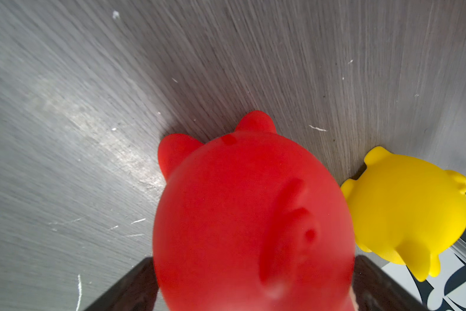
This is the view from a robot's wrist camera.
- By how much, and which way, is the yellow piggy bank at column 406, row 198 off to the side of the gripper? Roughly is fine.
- right 6 in
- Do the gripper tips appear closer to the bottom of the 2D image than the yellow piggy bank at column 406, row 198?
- yes
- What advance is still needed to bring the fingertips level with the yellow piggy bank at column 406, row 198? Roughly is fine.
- 4 in
